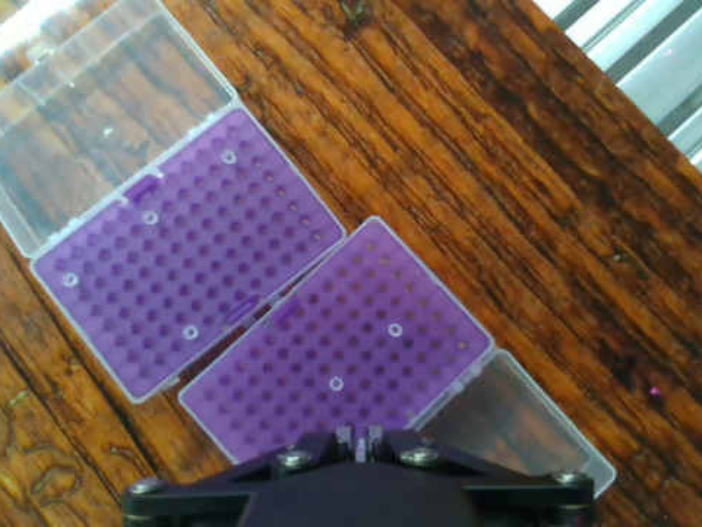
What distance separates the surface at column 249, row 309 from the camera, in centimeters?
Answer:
~29.8 centimeters
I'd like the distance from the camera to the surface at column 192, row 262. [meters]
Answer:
~0.300 meters
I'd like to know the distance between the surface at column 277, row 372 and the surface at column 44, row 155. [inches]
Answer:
~6.8 inches
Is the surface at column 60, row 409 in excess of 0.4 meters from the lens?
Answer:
no
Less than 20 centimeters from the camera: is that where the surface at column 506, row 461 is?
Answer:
no
